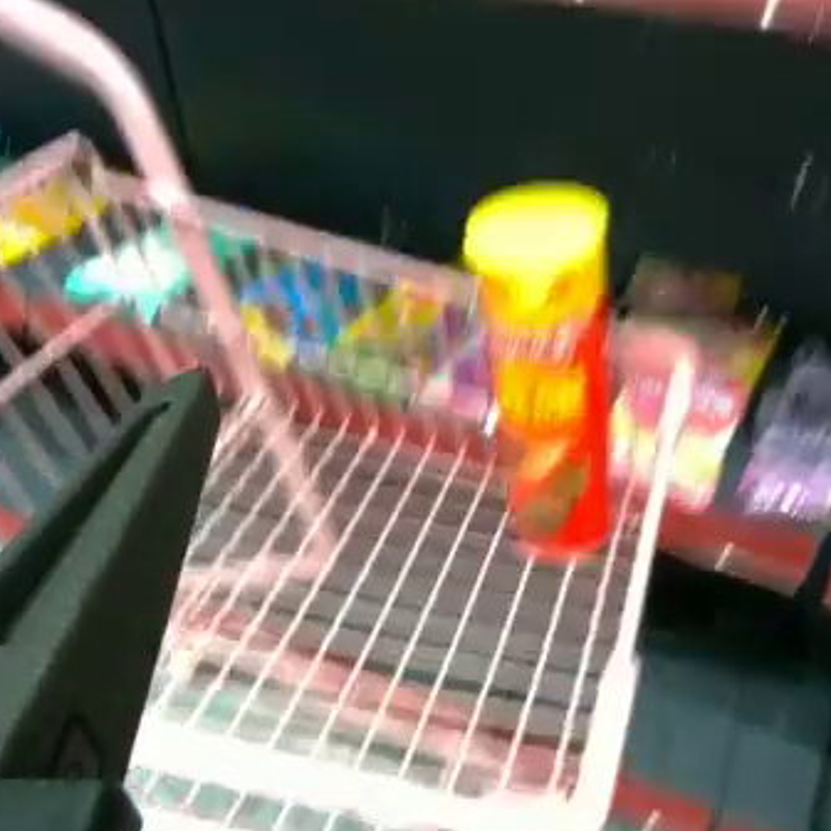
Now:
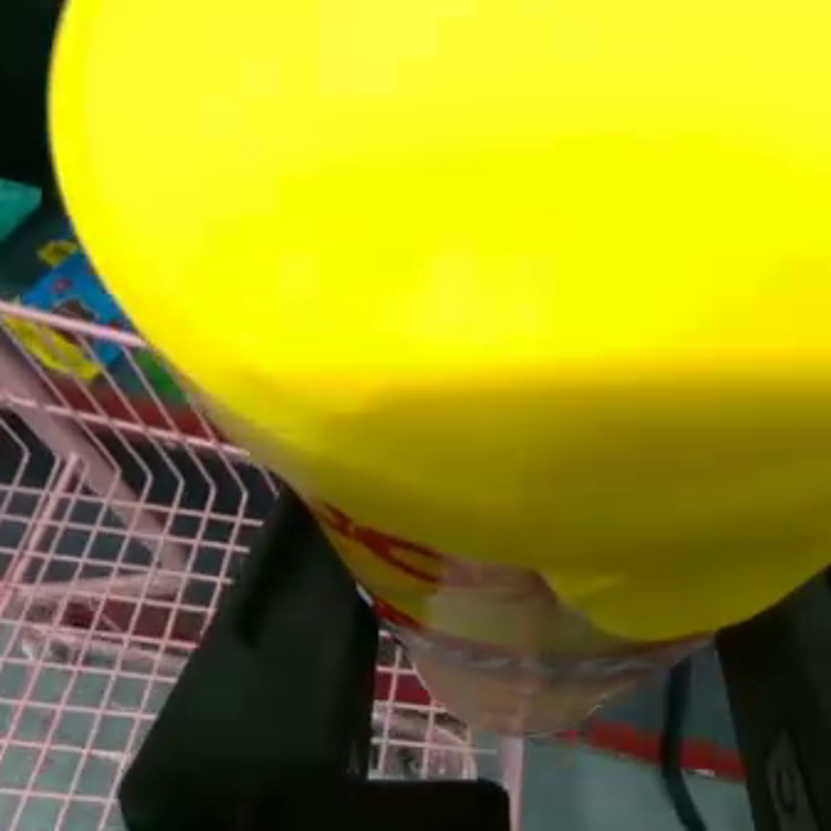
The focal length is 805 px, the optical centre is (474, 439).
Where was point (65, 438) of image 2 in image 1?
[260, 376]
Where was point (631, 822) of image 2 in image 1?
out of view
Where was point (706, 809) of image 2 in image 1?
out of view
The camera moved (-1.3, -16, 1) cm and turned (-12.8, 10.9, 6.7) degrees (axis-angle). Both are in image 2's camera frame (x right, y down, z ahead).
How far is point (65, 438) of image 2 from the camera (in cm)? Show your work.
In image 1: (260, 376)
Lens distortion: small
Corrected for the turn = (260, 376) rotated by (12.8, -10.9, -6.7) degrees = (53, 215)
Disparity in y = 215 - 438 = -223 px
Pixels from centre = 215 - 439 = -224 px
Depth = (focal length * move down - pixels from centre * move ahead) / disparity = (805 * (-16) - (-224) * 1) / (-223) = (-12880 - (-224)) / (-223) = -12656 / (-223) = 56.8 cm
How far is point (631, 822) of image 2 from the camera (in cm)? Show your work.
In image 1: out of view, so can't triangulate
Depth ≈ 98.5 cm
